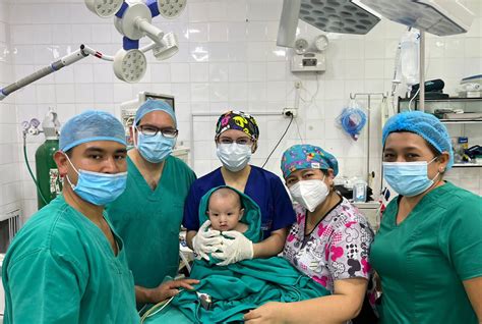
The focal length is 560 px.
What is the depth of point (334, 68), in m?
3.90
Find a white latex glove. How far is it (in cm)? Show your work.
Location: (206, 240)
Edge pixels: (199, 258), (209, 221)
Apparent span = √((209 - 199)² + (258 - 221)²) = 38 px
Real span ≈ 14.1 cm
Depth = focal length · real span / apparent span = 560 · 14.1 / 38 = 207.8 cm
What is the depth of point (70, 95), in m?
3.99
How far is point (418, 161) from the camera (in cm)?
185.2
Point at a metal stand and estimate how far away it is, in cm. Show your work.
Location: (368, 127)
Edge pixels: (368, 184), (369, 93)
Apparent span = √((369 - 368)² + (184 - 93)²) = 91 px
Real span ≈ 64.0 cm
Depth = focal length · real span / apparent span = 560 · 64.0 / 91 = 393.8 cm
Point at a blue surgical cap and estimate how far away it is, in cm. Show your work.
Location: (421, 129)
Edge pixels: (389, 118), (450, 143)
Apparent span = √((450 - 389)² + (143 - 118)²) = 66 px
Real span ≈ 21.8 cm
Depth = focal length · real span / apparent span = 560 · 21.8 / 66 = 185.0 cm
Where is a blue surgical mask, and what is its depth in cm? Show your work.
Location: (99, 185)
Edge pixels: (67, 180), (124, 189)
Apparent span = √((124 - 67)² + (189 - 180)²) = 58 px
Real span ≈ 17.8 cm
Depth = focal length · real span / apparent span = 560 · 17.8 / 58 = 171.9 cm
